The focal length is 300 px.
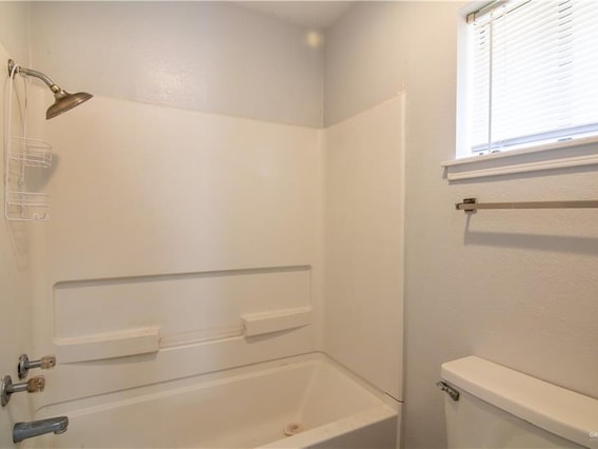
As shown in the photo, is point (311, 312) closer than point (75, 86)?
No

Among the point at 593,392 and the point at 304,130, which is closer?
the point at 593,392

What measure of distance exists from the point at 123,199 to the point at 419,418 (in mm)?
1724

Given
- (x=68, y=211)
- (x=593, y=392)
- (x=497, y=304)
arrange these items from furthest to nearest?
(x=68, y=211) → (x=497, y=304) → (x=593, y=392)

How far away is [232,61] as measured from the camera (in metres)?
1.77

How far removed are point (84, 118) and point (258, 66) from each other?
964mm

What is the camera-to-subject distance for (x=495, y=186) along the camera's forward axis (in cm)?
101

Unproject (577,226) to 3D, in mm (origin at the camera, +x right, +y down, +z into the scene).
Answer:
(782, 5, 807)

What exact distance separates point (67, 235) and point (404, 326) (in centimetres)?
162

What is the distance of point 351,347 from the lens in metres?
1.72

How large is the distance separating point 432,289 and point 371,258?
15.1 inches

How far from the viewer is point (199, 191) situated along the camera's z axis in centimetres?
169

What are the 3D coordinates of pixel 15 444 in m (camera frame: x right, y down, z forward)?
(-1.03, 0.80, 1.14)

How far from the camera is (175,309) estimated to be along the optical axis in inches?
65.2

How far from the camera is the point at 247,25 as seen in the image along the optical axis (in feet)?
5.91

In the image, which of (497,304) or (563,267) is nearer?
(563,267)

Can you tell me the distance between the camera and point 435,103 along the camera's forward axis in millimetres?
1232

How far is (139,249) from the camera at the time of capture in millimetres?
1570

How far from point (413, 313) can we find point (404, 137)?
81 cm

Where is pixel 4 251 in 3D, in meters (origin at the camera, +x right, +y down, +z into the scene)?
(-1.04, 0.10, 1.11)

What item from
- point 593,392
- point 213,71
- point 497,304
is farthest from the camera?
point 213,71

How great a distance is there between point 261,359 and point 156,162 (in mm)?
1280

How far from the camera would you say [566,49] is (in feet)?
2.91
